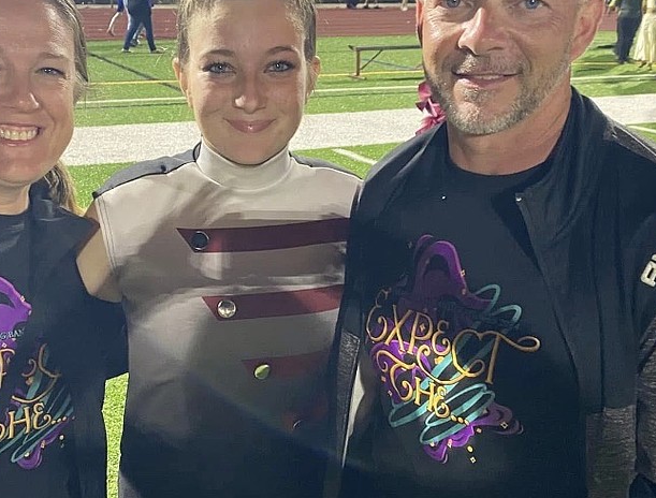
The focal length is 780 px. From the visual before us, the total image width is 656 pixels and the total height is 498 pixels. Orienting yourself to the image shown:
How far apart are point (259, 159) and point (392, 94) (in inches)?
421

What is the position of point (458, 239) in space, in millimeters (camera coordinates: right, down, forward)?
(272, -18, 1683)

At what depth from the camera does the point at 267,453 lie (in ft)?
5.98

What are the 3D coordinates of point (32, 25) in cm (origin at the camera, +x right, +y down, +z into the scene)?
(-64, -49, 167)

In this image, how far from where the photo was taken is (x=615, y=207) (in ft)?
5.18

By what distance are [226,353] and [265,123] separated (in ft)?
1.81

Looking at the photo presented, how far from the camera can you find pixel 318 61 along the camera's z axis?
6.78ft

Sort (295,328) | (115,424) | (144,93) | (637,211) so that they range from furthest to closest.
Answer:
(144,93), (115,424), (295,328), (637,211)

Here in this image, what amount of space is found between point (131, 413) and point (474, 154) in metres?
1.00

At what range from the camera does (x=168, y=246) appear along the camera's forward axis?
182cm

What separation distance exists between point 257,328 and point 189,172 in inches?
16.9

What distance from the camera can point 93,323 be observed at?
1.79 metres

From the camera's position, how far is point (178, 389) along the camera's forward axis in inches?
70.5

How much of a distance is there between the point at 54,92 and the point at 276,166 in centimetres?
56

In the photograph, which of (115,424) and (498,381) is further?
(115,424)

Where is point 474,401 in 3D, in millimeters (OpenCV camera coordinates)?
(299, 318, 1642)

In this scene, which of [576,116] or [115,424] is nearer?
[576,116]

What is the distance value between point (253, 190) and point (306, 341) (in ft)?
1.29

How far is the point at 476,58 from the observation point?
1.68 metres

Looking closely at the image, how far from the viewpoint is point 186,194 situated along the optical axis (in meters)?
1.89

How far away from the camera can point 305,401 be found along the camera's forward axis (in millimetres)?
1880

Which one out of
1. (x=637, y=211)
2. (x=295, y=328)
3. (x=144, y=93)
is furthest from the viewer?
(x=144, y=93)

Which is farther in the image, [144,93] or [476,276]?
[144,93]
